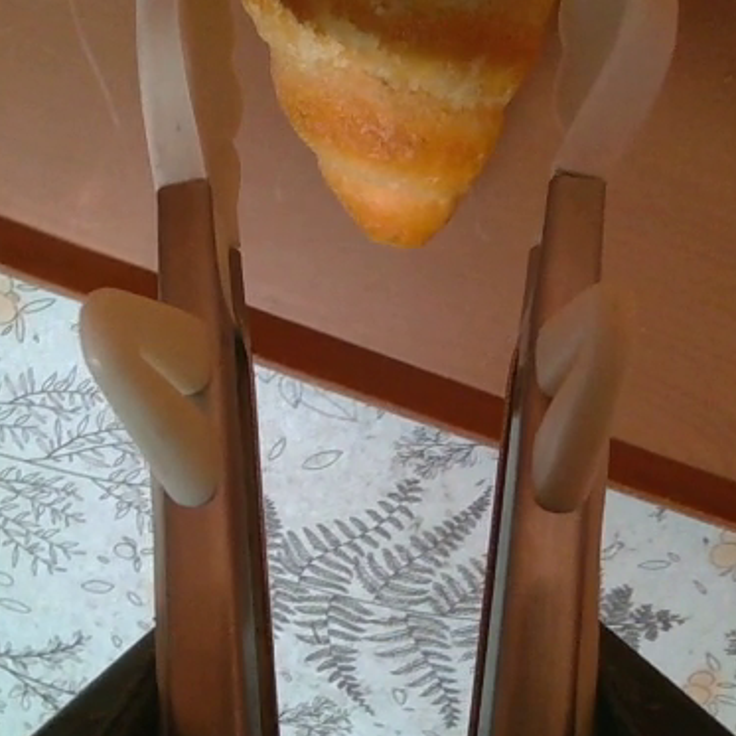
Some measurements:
In the wrist camera image, what side-to-side and up-down translation aligns the tool tip with the bread at x=403, y=26? -> The offset is 0.6cm to the right and 7.0cm up.
if the hand moves 15cm straight ahead, does it still fall short of the bread at x=403, y=26 -> no
